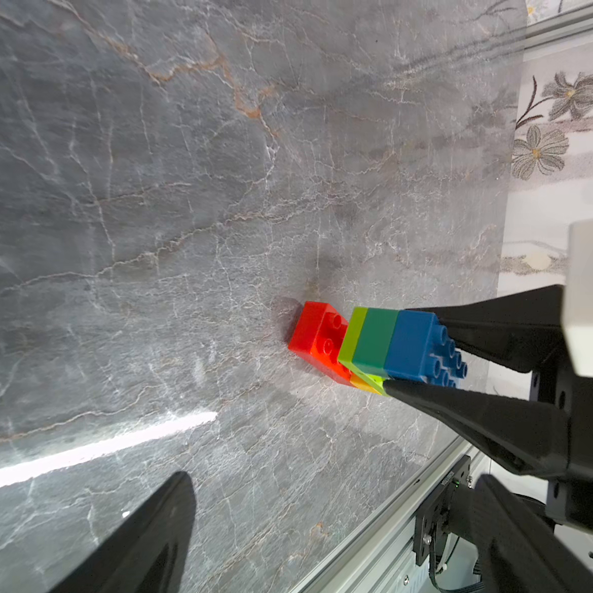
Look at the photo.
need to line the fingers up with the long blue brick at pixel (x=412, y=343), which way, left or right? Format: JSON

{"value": "right"}

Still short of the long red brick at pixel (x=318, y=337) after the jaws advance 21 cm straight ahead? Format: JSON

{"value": false}

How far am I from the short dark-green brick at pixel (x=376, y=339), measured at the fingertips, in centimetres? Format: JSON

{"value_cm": 10.1}

